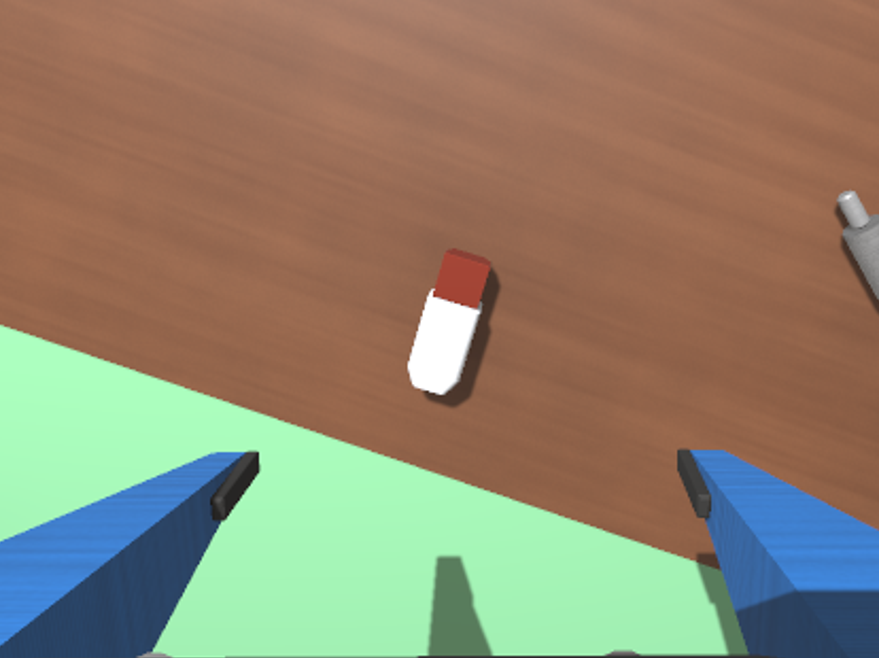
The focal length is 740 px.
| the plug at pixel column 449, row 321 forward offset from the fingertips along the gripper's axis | 9 cm. |
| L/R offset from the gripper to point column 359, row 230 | Left: 4 cm. |
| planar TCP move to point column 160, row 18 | Left: 10 cm; up: 9 cm. |
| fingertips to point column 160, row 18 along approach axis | 11 cm. |
